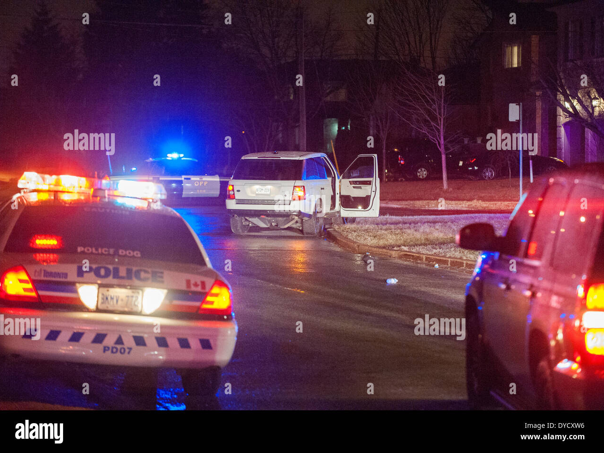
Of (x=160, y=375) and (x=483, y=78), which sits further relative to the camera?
(x=483, y=78)

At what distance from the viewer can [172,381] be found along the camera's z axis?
632cm

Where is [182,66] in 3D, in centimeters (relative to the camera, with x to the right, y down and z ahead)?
(-743, -998, 4826)

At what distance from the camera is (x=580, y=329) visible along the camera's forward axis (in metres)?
3.59

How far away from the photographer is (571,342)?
3.64 metres

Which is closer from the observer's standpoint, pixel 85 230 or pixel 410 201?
pixel 85 230

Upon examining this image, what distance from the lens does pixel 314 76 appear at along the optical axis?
50.3 metres

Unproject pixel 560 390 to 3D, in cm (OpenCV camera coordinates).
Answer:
(124, 79, 373)

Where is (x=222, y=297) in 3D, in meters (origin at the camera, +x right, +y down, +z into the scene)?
(-0.58, 0.52, 5.64)

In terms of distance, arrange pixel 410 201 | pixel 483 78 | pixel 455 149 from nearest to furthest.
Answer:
pixel 410 201
pixel 455 149
pixel 483 78

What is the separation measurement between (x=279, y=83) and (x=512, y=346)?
38.7m

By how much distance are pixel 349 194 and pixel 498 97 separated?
2605cm

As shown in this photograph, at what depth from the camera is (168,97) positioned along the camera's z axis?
156 ft

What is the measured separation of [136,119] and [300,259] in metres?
36.7

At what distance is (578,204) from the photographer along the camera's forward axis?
4078 millimetres

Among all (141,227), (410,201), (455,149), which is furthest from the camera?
(455,149)

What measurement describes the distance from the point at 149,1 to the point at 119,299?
51236 millimetres

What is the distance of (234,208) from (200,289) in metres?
11.7

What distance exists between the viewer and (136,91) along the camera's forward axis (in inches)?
1913

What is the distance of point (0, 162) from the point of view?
67115 millimetres

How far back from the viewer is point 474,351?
5683 mm

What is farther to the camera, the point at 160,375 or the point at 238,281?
the point at 238,281

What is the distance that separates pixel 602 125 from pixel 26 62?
5492 centimetres
